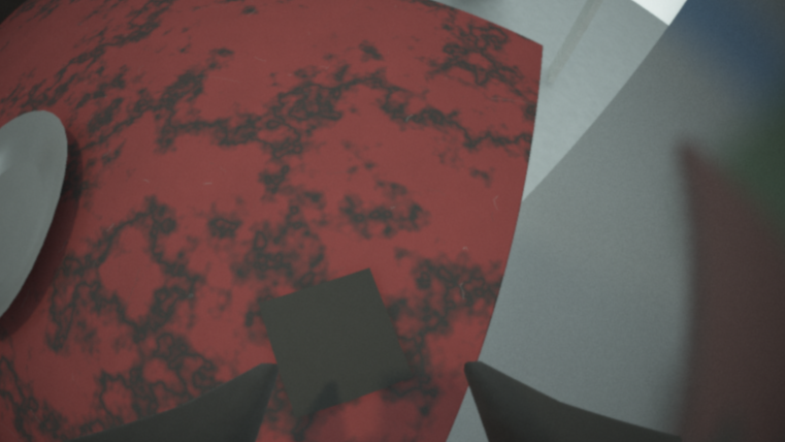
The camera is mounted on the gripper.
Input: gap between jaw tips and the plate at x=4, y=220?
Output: Roughly 33.8 centimetres.
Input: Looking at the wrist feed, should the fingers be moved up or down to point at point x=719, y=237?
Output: Up.
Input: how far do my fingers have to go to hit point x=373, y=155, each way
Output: Right: 0.3 centimetres; up: 6.4 centimetres; forward: 15.7 centimetres.
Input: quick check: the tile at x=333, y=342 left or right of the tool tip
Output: Left.
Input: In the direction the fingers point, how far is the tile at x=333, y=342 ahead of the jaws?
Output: Roughly 8.2 centimetres.
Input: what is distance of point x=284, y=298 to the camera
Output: Roughly 18.6 centimetres.
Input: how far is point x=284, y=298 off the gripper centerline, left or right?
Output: Left: 4.9 centimetres.
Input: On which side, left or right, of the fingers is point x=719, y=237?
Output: Right.
